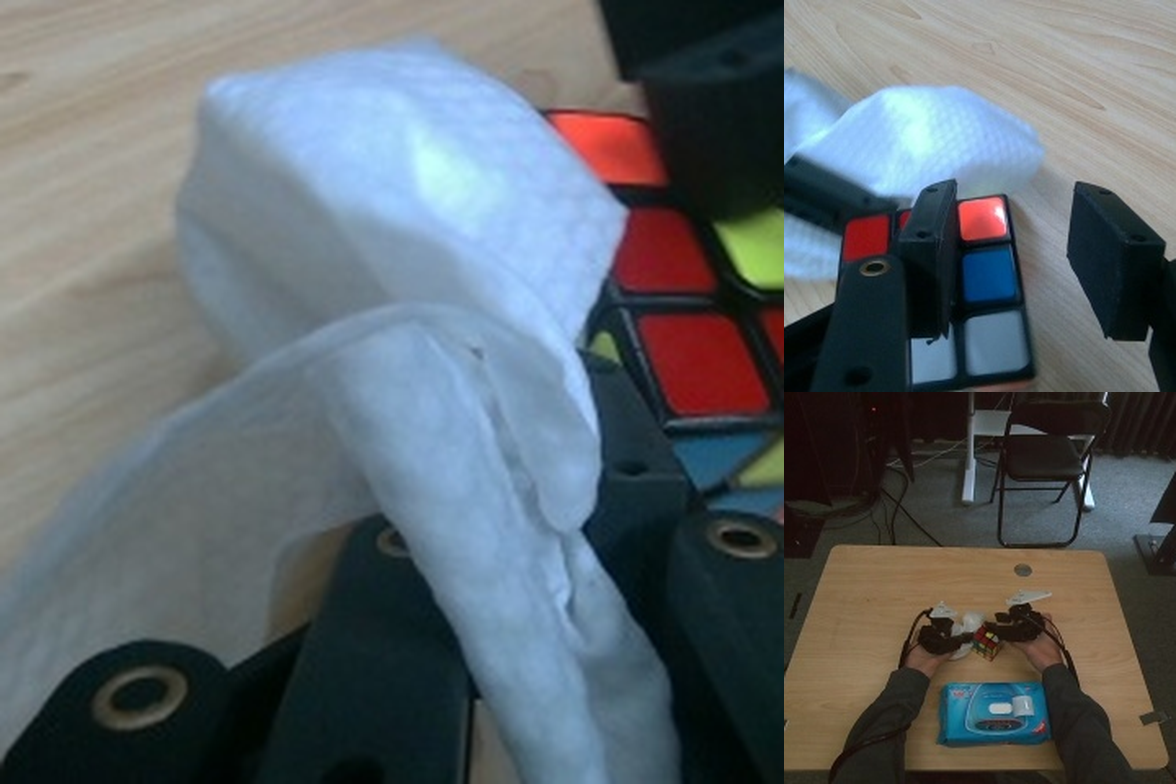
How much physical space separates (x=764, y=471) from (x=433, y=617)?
0.217ft

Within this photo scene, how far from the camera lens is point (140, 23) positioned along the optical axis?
196 mm

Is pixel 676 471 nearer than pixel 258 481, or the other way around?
pixel 676 471

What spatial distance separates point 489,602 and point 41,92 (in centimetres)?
16.3

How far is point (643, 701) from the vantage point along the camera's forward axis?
0.228 ft

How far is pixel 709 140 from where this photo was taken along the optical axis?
0.282 ft

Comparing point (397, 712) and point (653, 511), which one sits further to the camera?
point (653, 511)

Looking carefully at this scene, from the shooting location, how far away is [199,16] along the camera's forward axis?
20.2 cm

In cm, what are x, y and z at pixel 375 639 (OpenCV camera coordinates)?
(-0.1, 2.0, 6.4)

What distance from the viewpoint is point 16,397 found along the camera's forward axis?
0.457 feet

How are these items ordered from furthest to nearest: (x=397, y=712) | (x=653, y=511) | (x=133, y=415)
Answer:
(x=133, y=415) > (x=653, y=511) > (x=397, y=712)

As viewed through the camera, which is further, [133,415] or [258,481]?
[133,415]

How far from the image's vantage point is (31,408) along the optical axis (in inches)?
5.45

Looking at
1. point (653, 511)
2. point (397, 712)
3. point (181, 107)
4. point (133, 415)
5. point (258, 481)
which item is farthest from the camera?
point (181, 107)

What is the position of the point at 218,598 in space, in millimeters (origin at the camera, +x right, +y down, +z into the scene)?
(-21, 25, 100)

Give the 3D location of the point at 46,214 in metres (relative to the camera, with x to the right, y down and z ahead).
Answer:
(-0.067, -0.035, 0.161)

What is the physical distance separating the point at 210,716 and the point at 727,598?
0.041 meters

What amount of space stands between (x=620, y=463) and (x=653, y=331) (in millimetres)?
24

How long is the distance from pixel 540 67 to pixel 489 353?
0.565 ft

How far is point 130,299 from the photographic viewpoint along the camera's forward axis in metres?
0.154

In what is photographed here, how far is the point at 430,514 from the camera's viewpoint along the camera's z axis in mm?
65

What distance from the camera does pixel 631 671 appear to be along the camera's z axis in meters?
0.071
